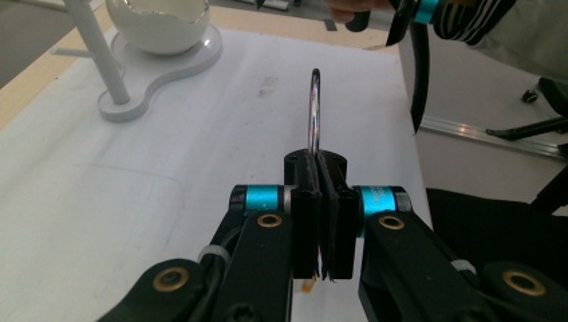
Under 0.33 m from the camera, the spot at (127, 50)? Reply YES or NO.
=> NO.
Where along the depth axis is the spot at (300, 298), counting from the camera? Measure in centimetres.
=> 25.6 cm.
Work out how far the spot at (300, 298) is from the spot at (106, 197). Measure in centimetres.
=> 22.1 cm.
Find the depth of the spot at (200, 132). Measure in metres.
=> 0.367 m.
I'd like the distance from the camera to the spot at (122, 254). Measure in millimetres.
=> 269 mm.
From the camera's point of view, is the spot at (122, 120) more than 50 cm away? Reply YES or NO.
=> NO.
